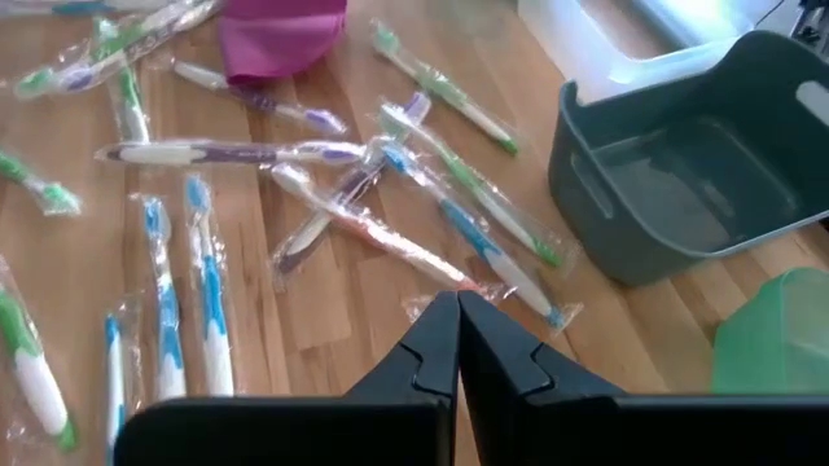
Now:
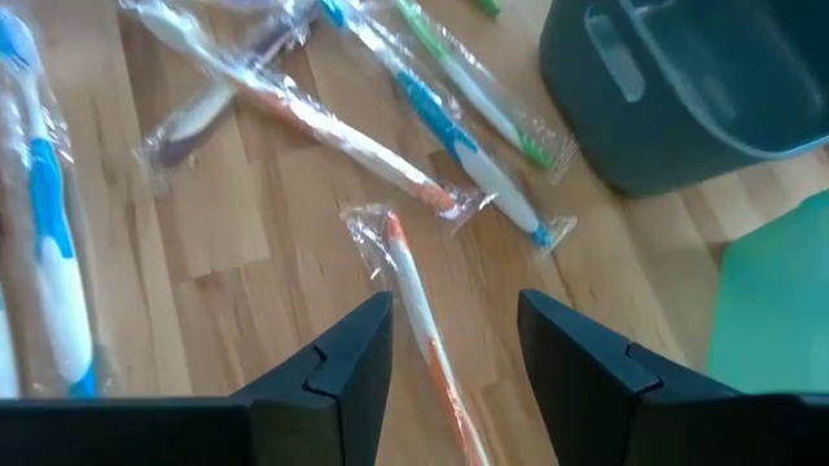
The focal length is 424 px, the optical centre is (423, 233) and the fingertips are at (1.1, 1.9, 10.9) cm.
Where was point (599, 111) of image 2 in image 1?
[590, 223]
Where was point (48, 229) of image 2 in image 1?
[212, 316]
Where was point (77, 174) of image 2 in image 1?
[228, 278]
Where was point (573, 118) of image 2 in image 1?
[575, 228]
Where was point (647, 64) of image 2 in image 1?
[610, 191]
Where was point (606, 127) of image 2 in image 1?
[597, 234]
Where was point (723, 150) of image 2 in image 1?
[670, 251]
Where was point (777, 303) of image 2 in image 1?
[751, 370]
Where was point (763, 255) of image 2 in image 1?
[743, 331]
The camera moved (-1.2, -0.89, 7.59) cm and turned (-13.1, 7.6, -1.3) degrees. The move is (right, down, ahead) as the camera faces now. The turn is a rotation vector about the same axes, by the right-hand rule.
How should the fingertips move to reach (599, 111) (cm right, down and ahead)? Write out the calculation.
Same point in image 1: (590, 223)
Lens distortion: small
Without the rotation = (590, 223) rotated by (13.1, -7.6, 1.3) degrees = (533, 129)
Parallax in x = 533 - 599 = -66 px
Pixels from centre = 533 - 423 = 110 px
Depth = (focal length × move right - pixels from centre × move ahead) / parallax = (424 × (-1.2) - 110 × 7.59) / (-66) = (-508.8 - 834.9) / (-66) = -1343.7 / (-66) = 20.4 cm
Right of the camera = (x - centre x) × depth / focal length = (599 - 423) × 20.4 / 424 = 8.5 cm
Down from the camera = (y - centre y) × depth / focal length = (111 - 233) × 20.4 / 424 = -5.9 cm
Offset = (right, down, depth) - fingertips = (8.5, -5.9, 20.4) - (1.1, 1.9, 10.9) = (7.4, -7.8, 9.5) cm
Between the fingers? no
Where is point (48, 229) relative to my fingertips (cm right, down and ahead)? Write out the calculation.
Same point in image 1: (212, 316)
Lens distortion: small
Without the rotation = (212, 316) rotated by (13.1, -7.6, 1.3) degrees = (140, 215)
Parallax in x = 140 - 48 = 92 px
Pixels from centre = 140 - 423 = -283 px
Depth = (focal length × move right - pixels from centre × move ahead) / parallax = (424 × (-1.2) - (-283) × 7.59) / 92 = (-508.8 - (-2147.97)) / 92 = 1639.17 / 92 = 17.8 cm
Right of the camera ≈ -16.0 cm
Down from the camera ≈ -0.2 cm
Offset = (right, down, depth) - fingertips = (-16.0, -0.2, 17.8) - (1.1, 1.9, 10.9) = (-17.1, -2.1, 6.9) cm
Between the fingers? no
